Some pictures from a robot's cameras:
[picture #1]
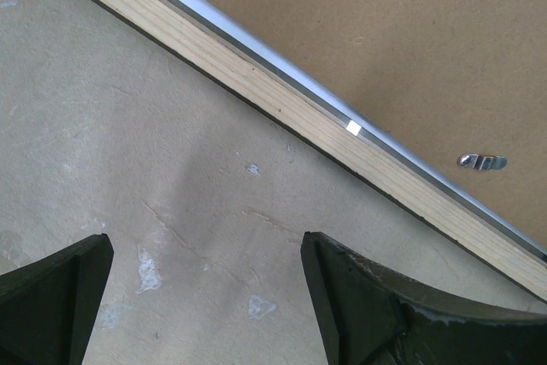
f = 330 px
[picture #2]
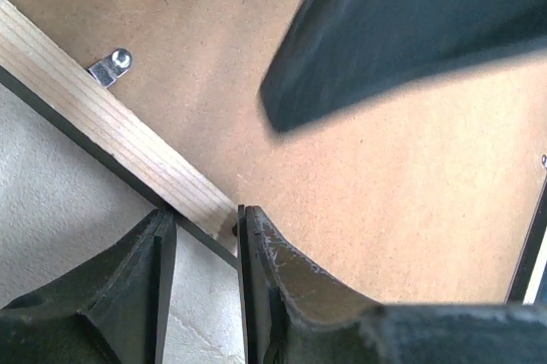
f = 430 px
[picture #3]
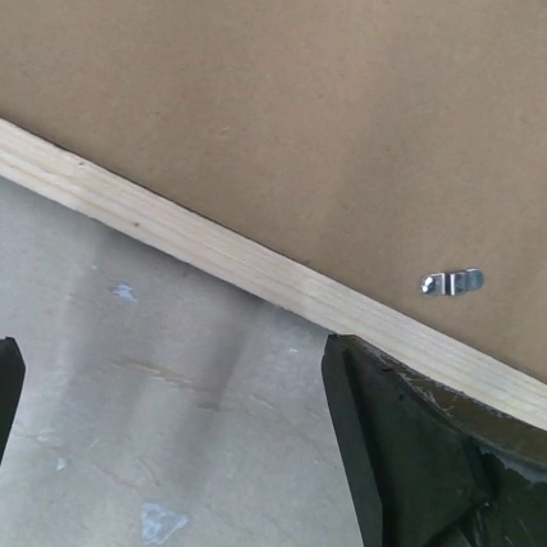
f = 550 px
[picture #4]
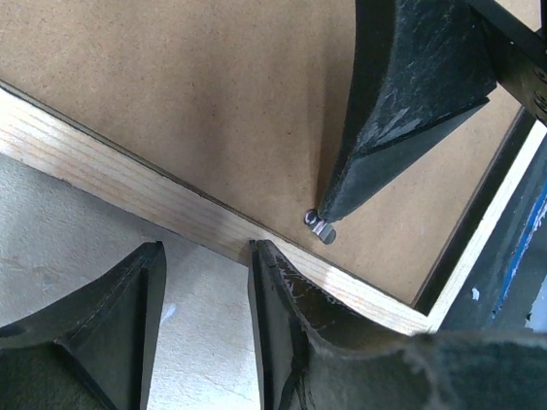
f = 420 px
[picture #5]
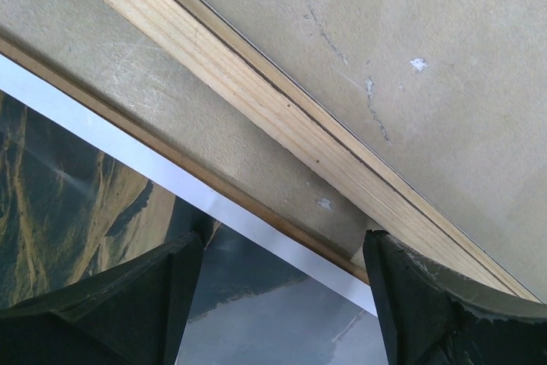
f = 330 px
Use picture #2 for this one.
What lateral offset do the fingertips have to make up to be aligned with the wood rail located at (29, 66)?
4.5 centimeters to the left
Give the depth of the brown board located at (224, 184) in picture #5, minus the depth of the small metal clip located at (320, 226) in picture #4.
-3.0 centimeters
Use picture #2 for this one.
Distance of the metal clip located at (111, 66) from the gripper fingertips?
5.9 centimeters
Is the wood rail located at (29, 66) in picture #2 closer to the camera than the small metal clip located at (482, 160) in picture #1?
yes
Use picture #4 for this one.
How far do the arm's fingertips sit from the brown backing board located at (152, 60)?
6.7 centimeters
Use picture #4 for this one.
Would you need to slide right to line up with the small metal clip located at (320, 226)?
yes
